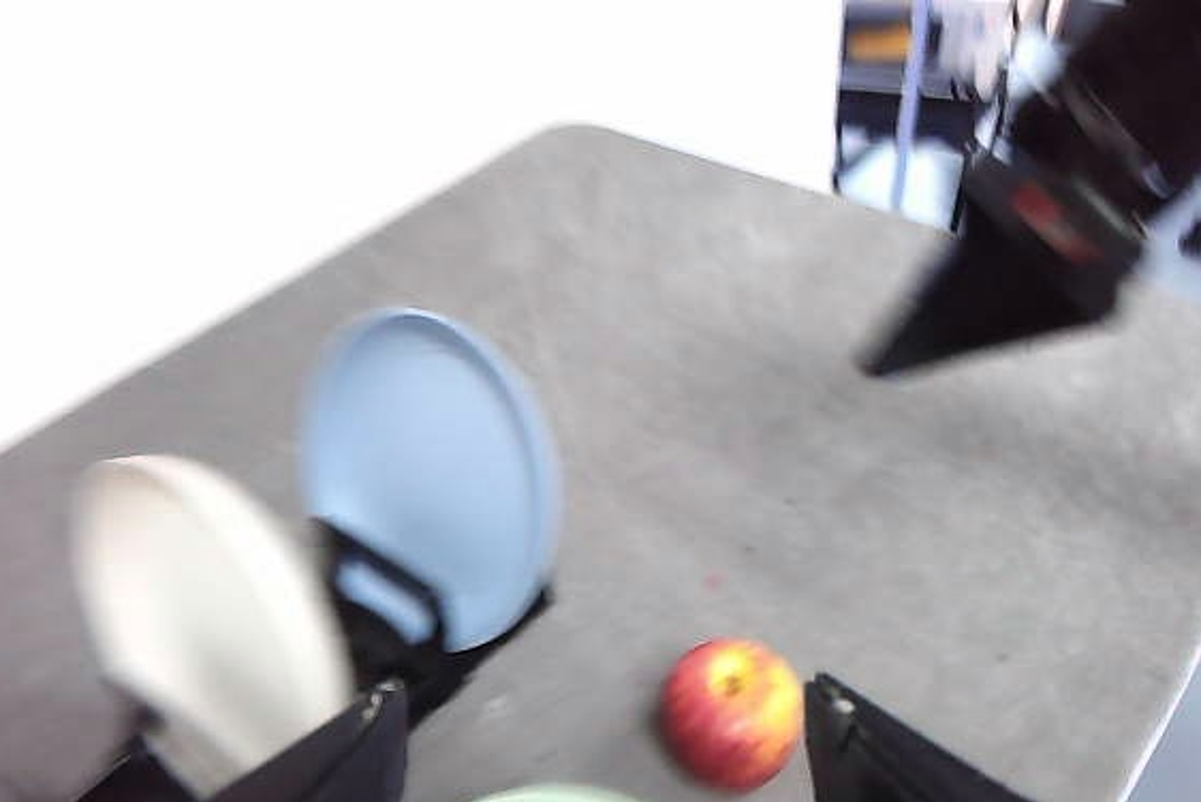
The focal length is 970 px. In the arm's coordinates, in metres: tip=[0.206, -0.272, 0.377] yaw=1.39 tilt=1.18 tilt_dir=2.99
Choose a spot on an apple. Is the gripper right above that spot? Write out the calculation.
Apple: at (731, 715)
Going straight down, the gripper lands: below the image
Error right in the image: about 0.041 m
Error up in the image: about 0.207 m
Image right, in the arm's axes = (cos(yaw), sin(yaw)) = (cos(1.39), sin(1.39)) = (0.180, 0.984)
Image up, in the arm's axes = (-sin(yaw), cos(yaw)) = (-0.984, 0.180)
Move = error right * image right + error up * image up = 0.041 * (0.180, 0.984) + 0.207 * (-0.984, 0.180) = (-0.196, 0.078) m
Target = tip + move = (0.206, -0.272) + (-0.196, 0.078) = (0.010, -0.194) m
Length of the move = sqrt((-0.196)^2 + 0.078^2) = 0.211 m
Lined up (within 0.02 m)? 0.211 >= 0.02, so no
